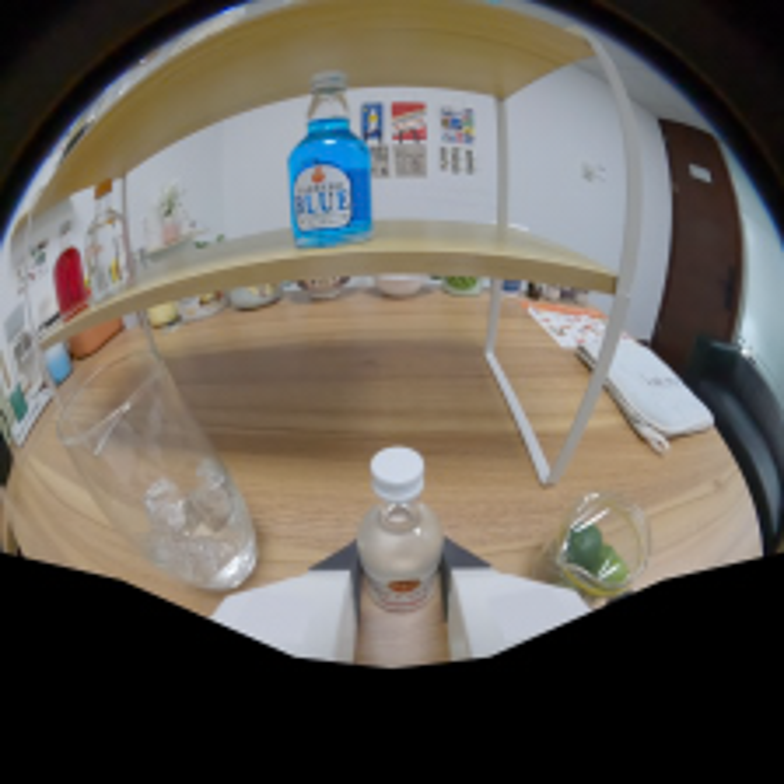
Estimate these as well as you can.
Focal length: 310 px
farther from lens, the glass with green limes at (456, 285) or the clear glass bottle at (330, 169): The glass with green limes.
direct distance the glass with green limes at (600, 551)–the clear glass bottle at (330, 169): 219 mm.
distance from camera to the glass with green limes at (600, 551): 112 mm.
